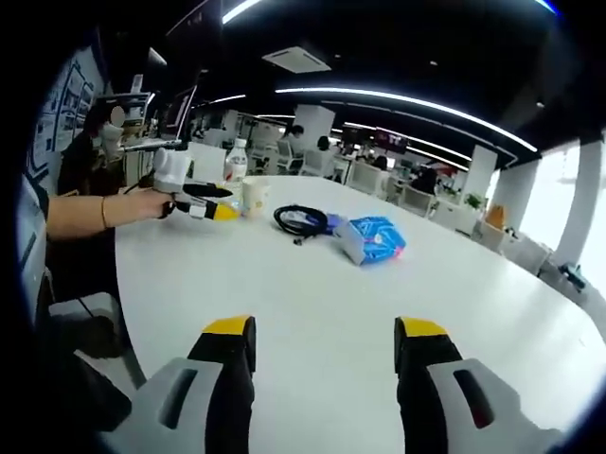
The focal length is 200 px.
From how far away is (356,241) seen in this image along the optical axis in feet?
1.271

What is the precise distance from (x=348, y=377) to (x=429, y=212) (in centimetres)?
296.8

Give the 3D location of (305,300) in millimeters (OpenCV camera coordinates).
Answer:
(-21, 99, 267)

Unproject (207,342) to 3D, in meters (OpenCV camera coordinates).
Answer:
(-0.050, 0.051, 0.068)

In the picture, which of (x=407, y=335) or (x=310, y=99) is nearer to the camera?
(x=407, y=335)

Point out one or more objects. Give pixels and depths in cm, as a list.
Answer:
- packet [371, 239]: 39.7 cm

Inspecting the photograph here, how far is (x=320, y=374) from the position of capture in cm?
16.5

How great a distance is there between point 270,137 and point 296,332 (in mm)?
5644

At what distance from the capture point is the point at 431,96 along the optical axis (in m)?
3.049

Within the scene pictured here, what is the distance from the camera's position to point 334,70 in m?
3.400

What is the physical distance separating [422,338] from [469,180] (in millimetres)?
5635

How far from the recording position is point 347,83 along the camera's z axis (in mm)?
3724

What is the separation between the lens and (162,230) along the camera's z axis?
0.315m

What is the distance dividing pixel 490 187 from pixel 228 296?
5.762 metres

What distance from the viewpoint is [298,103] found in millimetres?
5036

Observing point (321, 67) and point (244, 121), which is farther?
point (244, 121)

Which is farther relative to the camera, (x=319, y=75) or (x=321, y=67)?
(x=319, y=75)

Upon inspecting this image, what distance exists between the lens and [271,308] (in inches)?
9.30
